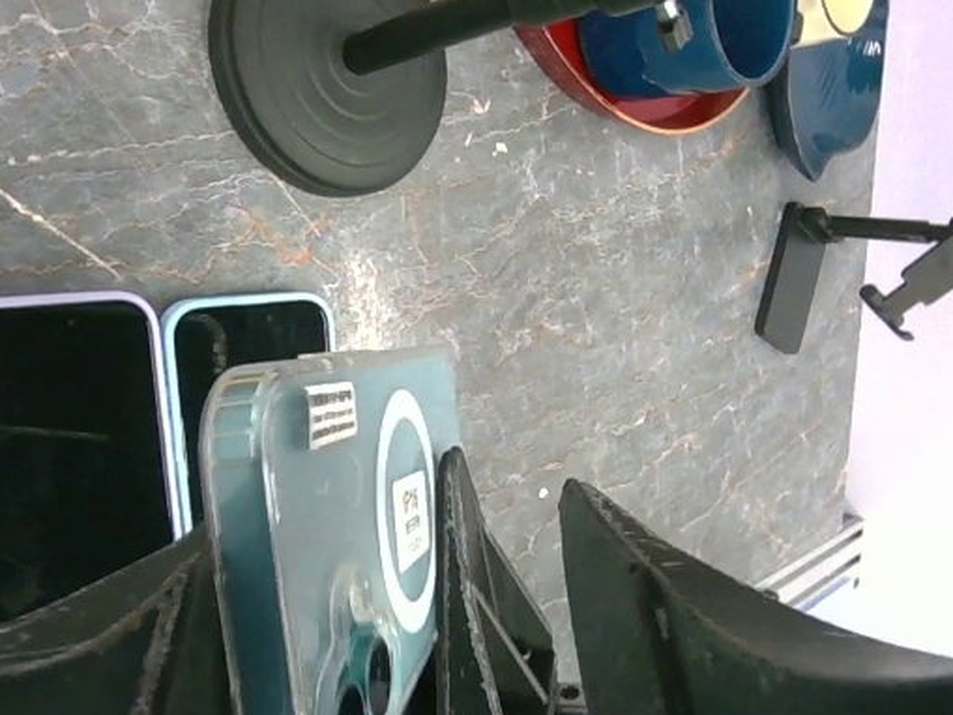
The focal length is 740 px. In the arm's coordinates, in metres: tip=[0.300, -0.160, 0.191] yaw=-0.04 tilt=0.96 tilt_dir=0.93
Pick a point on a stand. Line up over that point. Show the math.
Stand: at (328, 36)
Where the gripper would land: (394, 482)
Gap right in the image ≈ 0.076 m (measured parallel to the ground, though from here the point appears left of the landing spot)
Gap up in the image ≈ 0.146 m
Image right, in the arm's axes = (cos(yaw), sin(yaw)) = (cos(-0.04), sin(-0.04)) = (0.999, -0.040)
Image up, in the arm's axes = (-sin(yaw), cos(yaw)) = (0.040, 0.999)
Move = gap right × image right + gap up × image up = 0.076 × (0.999, -0.040) + 0.146 × (0.040, 0.999) = (0.082, 0.143) m
New position = tip + move = (0.300, -0.160) + (0.082, 0.143) = (0.382, -0.017) m
Distance to move = √(0.082² + 0.143²) = 0.165 m
Lined up to begin with (within 0.02 m)? 0.165 ≥ 0.02, so no
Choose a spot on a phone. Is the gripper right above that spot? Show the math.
Phone: at (49, 407)
Where the gripper would land: (394, 482)
Gap right in the image ≈ -0.035 m
Gap up in the image ≈ 0.003 m
Image right, in the arm's axes = (cos(yaw), sin(yaw)) = (cos(-0.04), sin(-0.04)) = (0.999, -0.040)
Image up, in the arm's axes = (-sin(yaw), cos(yaw)) = (0.040, 0.999)
Move = gap right × image right + gap up × image up = -0.035 × (0.999, -0.040) + 0.003 × (0.040, 0.999) = (-0.035, 0.004) m
New position = tip + move = (0.300, -0.160) + (-0.035, 0.004) = (0.265, -0.156) m
Distance to move = √((-0.035)² + 0.004²) = 0.035 m
Lined up (within 0.02 m)? 0.035 ≥ 0.02, so no
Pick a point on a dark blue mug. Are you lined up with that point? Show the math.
Dark blue mug: at (744, 14)
Where the gripper would land: (394, 482)
Gap right in the image ≈ 0.313 m
Gap up in the image ≈ 0.195 m
Image right, in the arm's axes = (cos(yaw), sin(yaw)) = (cos(-0.04), sin(-0.04)) = (0.999, -0.040)
Image up, in the arm's axes = (-sin(yaw), cos(yaw)) = (0.040, 0.999)
Move = gap right × image right + gap up × image up = 0.313 × (0.999, -0.040) + 0.195 × (0.040, 0.999) = (0.320, 0.182) m
New position = tip + move = (0.300, -0.160) + (0.320, 0.182) = (0.620, 0.022) m
Distance to move = √(0.320² + 0.182²) = 0.368 m
Lined up (within 0.02 m)? 0.368 ≥ 0.02, so no
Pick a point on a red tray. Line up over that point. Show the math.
Red tray: at (553, 45)
Where the gripper would land: (394, 482)
Gap right in the image ≈ 0.204 m
Gap up in the image ≈ 0.166 m
Image right, in the arm's axes = (cos(yaw), sin(yaw)) = (cos(-0.04), sin(-0.04)) = (0.999, -0.040)
Image up, in the arm's axes = (-sin(yaw), cos(yaw)) = (0.040, 0.999)
Move = gap right × image right + gap up × image up = 0.204 × (0.999, -0.040) + 0.166 × (0.040, 0.999) = (0.210, 0.158) m
New position = tip + move = (0.300, -0.160) + (0.210, 0.158) = (0.510, -0.002) m
Distance to move = √(0.210² + 0.158²) = 0.263 m
Lined up to begin with (within 0.02 m)? 0.263 ≥ 0.02, so no
